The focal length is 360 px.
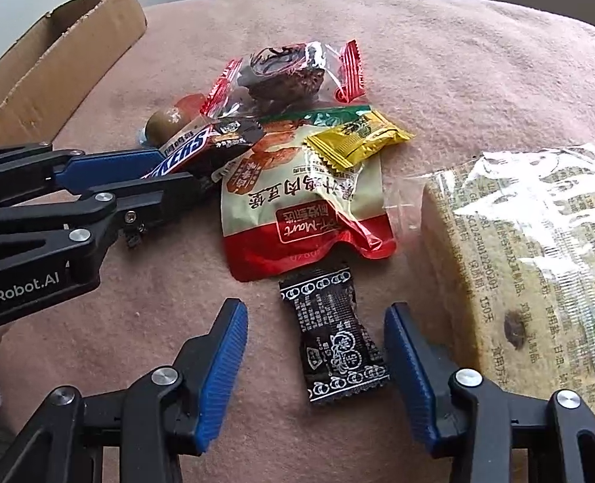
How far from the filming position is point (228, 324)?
4.12 inches

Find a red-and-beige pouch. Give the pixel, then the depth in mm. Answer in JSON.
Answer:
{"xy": [305, 206], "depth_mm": 144}

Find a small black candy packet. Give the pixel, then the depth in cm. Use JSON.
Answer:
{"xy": [336, 339], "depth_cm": 12.0}

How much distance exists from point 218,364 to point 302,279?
0.057m

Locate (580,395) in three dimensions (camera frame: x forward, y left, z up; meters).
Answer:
(0.066, -0.075, -0.044)

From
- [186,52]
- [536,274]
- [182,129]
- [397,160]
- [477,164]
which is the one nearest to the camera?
[536,274]

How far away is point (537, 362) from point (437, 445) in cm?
3.7

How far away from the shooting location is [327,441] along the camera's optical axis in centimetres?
11.0

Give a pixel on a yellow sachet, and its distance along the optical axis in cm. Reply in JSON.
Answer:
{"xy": [358, 137], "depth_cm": 15.4}

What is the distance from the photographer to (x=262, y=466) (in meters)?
0.109

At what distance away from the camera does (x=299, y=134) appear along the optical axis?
0.546ft

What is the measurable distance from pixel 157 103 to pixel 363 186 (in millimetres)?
166

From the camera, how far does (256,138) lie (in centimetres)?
15.8

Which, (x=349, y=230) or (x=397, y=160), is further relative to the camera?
(x=397, y=160)

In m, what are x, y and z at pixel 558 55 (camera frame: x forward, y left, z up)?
(0.175, -0.185, 0.130)

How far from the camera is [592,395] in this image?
6.5 cm

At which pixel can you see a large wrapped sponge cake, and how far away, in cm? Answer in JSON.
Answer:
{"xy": [552, 270], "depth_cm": 8.4}

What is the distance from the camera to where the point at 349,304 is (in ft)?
0.415

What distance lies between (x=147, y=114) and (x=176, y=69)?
0.163ft

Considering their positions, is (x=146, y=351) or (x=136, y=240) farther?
(x=136, y=240)

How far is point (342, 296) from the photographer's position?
0.129m
